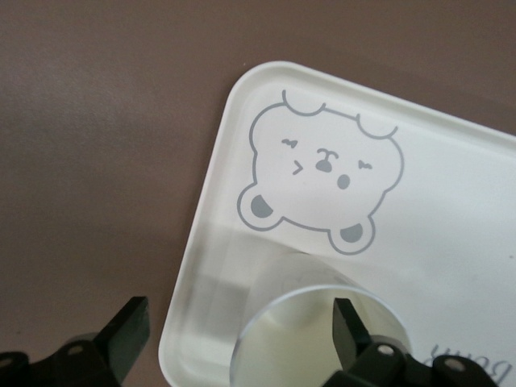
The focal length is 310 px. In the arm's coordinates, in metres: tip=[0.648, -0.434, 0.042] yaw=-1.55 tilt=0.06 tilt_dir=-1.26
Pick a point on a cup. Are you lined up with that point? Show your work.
Cup: at (284, 348)
Where the gripper would land: (240, 315)
Gap right in the picture ≈ 0.025 m
Gap up in the picture ≈ -0.034 m
Picture right, in the arm's axes = (cos(yaw), sin(yaw)) = (cos(-1.55), sin(-1.55)) = (0.021, -1.000)
Picture up, in the arm's axes = (-sin(yaw), cos(yaw)) = (1.000, 0.021)
Move = gap right * picture right + gap up * picture up = 0.025 * (0.021, -1.000) + (-0.034) * (1.000, 0.021) = (-0.033, -0.026) m
Goal = tip + move = (0.648, -0.434) + (-0.033, -0.026) = (0.615, -0.460) m
Distance to move = sqrt((-0.033)^2 + (-0.026)^2) = 0.042 m
Lined up (within 0.02 m)? 0.042 >= 0.02, so no
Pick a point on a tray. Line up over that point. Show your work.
Tray: at (343, 172)
Where the gripper would land: (240, 315)
Gap right in the picture ≈ 0.069 m
Gap up in the picture ≈ 0.074 m
Picture right, in the arm's axes = (cos(yaw), sin(yaw)) = (cos(-1.55), sin(-1.55)) = (0.021, -1.000)
Picture up, in the arm's axes = (-sin(yaw), cos(yaw)) = (1.000, 0.021)
Move = gap right * picture right + gap up * picture up = 0.069 * (0.021, -1.000) + 0.074 * (1.000, 0.021) = (0.075, -0.067) m
Goal = tip + move = (0.648, -0.434) + (0.075, -0.067) = (0.723, -0.501) m
Distance to move = sqrt(0.075^2 + (-0.067)^2) = 0.101 m
Already lined up (within 0.02 m)? 0.101 >= 0.02, so no
